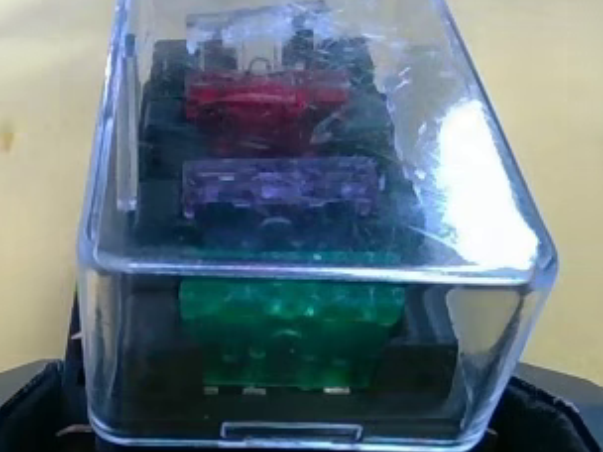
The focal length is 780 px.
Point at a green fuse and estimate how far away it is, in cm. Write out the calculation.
Position in the image: (294, 334)
Edge pixels: (188, 331), (390, 337)
Size in pixels = sqrt((390 - 188)^2 + (337 - 331)^2) = 202 px
True size ≈ 1.8 cm
Distance = focal length * true size / size in pixels = 780 * 1.8 / 202 = 7.0 cm
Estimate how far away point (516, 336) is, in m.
0.07
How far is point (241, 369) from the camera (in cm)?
7.3
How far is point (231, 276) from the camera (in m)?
0.07
